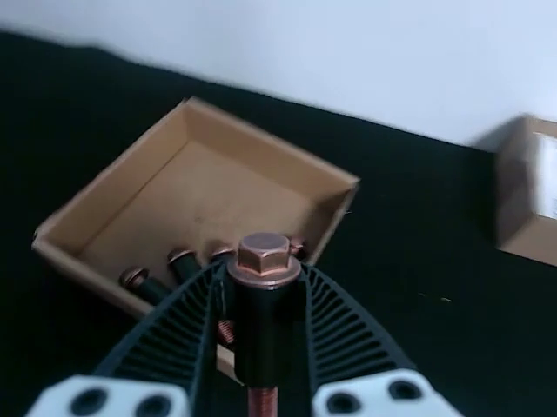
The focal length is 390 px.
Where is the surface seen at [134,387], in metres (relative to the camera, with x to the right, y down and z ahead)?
(-0.029, 0.033, 0.073)

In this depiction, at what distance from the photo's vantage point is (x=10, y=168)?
13.04 inches

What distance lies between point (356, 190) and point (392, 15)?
144 mm

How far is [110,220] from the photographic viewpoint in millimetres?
301

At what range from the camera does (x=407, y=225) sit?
0.327m

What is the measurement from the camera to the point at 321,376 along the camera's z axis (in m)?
0.084

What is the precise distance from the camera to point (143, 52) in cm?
41.8

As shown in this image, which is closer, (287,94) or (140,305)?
(140,305)

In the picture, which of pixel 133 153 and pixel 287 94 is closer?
pixel 133 153

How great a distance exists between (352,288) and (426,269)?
62 millimetres

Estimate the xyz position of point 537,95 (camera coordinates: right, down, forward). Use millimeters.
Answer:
(210, -95, 332)

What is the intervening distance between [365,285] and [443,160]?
0.161 m

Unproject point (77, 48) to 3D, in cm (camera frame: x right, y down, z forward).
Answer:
(-23.5, -17.9, 43.8)

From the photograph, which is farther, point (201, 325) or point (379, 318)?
point (379, 318)

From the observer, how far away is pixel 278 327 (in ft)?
0.401

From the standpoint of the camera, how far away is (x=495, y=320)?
283mm

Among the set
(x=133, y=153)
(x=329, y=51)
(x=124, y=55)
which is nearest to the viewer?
(x=133, y=153)

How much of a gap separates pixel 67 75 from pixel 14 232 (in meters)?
0.196

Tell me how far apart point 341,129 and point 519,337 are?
0.233 m

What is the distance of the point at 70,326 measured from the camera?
0.257 metres

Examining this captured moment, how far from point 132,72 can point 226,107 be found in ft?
0.375

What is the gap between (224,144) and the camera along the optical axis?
1.115 ft

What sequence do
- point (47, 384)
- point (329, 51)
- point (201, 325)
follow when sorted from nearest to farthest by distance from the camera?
point (201, 325) → point (47, 384) → point (329, 51)
